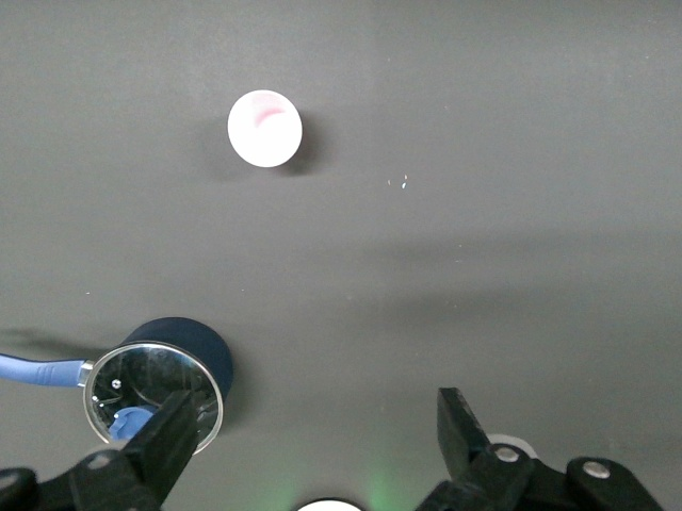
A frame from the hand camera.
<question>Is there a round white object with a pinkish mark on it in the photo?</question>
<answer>Yes, a round white object with a pinkish mark lies on the grey surface.</answer>
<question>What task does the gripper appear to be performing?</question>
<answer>Handling a pot or its lid</answer>
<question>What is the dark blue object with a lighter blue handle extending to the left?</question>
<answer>It is a small cooking pot with a transparent lid.</answer>
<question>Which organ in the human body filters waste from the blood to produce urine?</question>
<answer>The kidney</answer>
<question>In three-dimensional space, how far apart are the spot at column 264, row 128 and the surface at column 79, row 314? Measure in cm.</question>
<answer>about 36.9 centimetres</answer>
